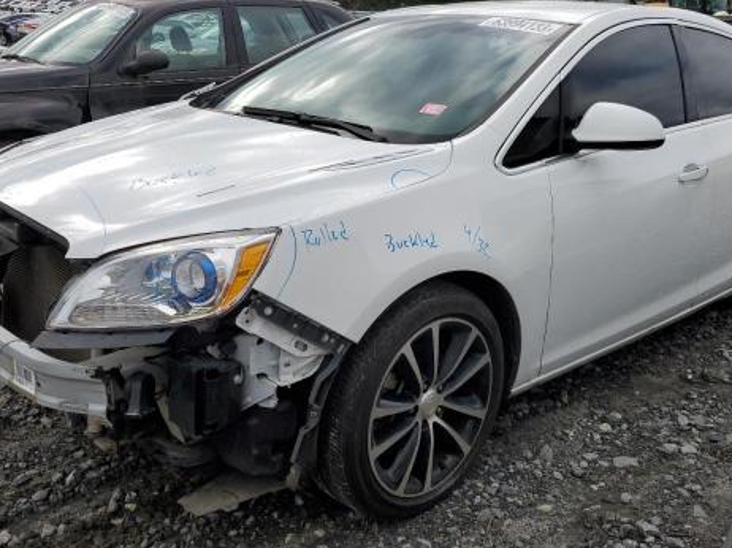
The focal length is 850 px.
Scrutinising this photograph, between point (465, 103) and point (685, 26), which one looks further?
point (685, 26)

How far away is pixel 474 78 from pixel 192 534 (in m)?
1.84

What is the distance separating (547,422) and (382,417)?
1116 mm

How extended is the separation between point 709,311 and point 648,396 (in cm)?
126

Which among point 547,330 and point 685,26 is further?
point 685,26

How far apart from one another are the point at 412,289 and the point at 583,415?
1.36 m

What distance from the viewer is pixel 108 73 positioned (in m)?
6.05

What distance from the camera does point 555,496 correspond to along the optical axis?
9.76 ft

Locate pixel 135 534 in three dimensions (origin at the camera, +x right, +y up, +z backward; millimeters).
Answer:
(-727, -823, -2738)

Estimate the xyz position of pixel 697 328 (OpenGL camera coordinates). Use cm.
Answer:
(178, -29, -448)

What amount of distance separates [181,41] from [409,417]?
180 inches

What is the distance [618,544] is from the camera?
2.72 metres

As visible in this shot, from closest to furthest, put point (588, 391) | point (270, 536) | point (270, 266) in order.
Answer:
point (270, 266) < point (270, 536) < point (588, 391)

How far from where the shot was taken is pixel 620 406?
3.62 m

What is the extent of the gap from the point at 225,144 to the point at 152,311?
0.88 meters

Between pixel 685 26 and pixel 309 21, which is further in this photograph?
pixel 309 21

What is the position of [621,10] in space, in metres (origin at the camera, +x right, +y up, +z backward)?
(1.08, 1.12, -3.51)

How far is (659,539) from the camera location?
9.01 feet

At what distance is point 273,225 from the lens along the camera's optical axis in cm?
230

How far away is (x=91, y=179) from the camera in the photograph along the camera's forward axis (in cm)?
266

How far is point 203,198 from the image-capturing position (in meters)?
2.43

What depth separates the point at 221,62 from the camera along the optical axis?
6.49 meters

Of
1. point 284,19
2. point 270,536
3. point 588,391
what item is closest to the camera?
point 270,536
